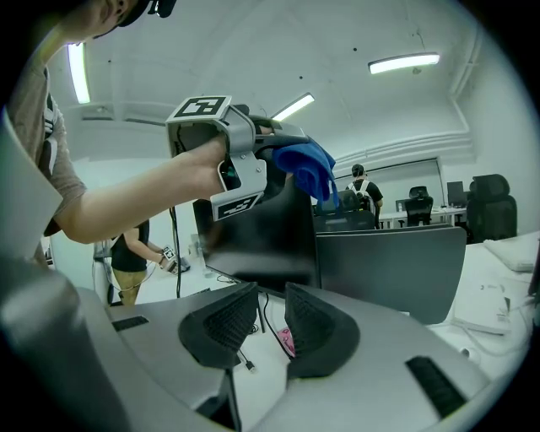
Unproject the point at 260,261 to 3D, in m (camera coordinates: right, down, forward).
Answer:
(-0.028, 0.122, 0.354)

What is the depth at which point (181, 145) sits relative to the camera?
12.9 cm

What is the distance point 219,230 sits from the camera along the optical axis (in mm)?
466

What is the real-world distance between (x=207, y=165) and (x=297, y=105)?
98.72 inches

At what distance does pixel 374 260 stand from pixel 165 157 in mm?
3175

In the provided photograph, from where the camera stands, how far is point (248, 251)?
1.244 ft

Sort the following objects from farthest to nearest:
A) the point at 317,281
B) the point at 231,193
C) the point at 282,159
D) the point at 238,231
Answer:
the point at 238,231, the point at 317,281, the point at 282,159, the point at 231,193

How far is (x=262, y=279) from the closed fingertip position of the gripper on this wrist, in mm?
288

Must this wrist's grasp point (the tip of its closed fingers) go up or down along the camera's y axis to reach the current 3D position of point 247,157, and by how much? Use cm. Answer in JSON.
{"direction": "up", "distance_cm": 12.0}

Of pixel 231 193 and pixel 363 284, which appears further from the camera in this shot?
pixel 363 284

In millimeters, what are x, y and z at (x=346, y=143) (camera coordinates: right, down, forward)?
(1816, -1806, 2511)

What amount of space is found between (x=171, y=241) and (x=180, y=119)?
2.42 meters

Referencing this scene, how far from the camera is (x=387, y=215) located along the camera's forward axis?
6.863 feet

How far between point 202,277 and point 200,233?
0.39 meters

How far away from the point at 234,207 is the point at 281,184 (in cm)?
9.1

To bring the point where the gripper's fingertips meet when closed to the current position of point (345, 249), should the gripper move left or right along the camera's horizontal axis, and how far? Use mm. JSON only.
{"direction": "right", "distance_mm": 191}

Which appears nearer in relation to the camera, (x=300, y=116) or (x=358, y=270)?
(x=358, y=270)

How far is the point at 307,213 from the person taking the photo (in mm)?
246

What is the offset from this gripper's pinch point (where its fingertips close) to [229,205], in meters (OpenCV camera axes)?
(-0.033, -0.066, 0.017)

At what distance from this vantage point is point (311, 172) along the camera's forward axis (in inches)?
6.60

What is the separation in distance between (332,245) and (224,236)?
0.36 m

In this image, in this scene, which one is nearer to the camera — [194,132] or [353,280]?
[194,132]

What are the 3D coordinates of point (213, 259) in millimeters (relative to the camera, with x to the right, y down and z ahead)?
(-262, 190, 551)

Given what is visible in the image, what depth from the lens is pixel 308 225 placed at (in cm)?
24.9

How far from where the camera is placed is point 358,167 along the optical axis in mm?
1546

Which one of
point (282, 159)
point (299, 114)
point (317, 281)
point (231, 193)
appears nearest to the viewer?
point (231, 193)

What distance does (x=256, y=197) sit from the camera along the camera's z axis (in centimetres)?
14.1
